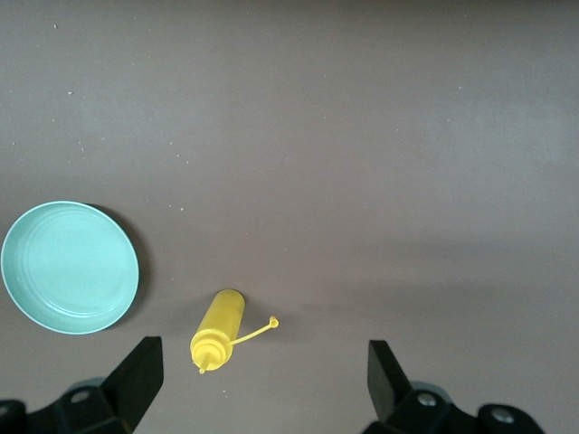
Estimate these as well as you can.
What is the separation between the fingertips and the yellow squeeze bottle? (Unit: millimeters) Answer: 240
